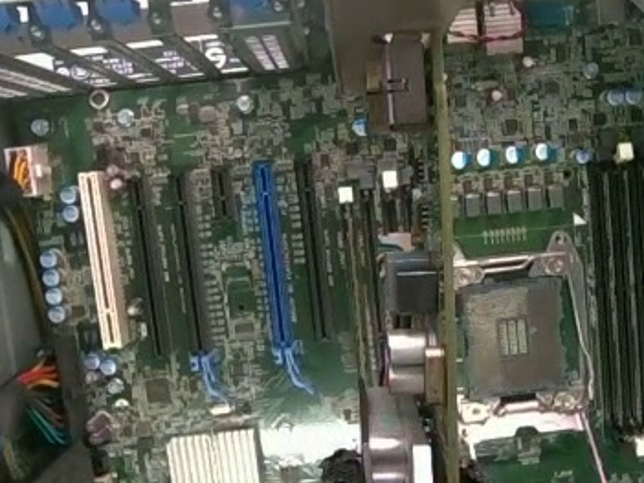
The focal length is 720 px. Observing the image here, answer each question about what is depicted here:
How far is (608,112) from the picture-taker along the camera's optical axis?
1.154ft

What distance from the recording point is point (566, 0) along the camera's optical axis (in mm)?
337

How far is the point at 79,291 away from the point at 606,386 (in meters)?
0.270

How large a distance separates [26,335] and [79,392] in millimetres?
38

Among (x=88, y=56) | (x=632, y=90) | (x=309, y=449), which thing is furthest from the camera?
(x=309, y=449)

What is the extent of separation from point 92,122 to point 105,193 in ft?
0.119

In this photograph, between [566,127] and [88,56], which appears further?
[566,127]

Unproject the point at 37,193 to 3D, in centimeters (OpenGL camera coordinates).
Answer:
(-13.2, 2.2, -34.4)

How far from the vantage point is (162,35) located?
0.254m

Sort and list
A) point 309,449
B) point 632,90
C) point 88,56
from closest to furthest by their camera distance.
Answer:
point 88,56
point 632,90
point 309,449

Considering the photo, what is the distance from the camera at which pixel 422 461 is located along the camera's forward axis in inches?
4.71

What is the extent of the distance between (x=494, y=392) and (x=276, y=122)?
0.571ft

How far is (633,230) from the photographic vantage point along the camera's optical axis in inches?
13.90

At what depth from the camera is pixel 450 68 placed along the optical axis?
0.351 m

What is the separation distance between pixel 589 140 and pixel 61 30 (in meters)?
0.245

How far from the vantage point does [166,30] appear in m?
0.249

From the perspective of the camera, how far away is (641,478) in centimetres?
36.5

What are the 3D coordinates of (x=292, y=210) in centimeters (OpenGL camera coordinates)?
(-1.4, 1.5, -35.8)

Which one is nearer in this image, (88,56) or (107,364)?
(88,56)

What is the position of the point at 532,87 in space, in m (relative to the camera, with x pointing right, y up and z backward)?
(0.104, 0.076, -0.351)

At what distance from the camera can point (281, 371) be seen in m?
0.365

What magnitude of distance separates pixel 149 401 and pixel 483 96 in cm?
22.6

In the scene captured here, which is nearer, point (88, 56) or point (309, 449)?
point (88, 56)
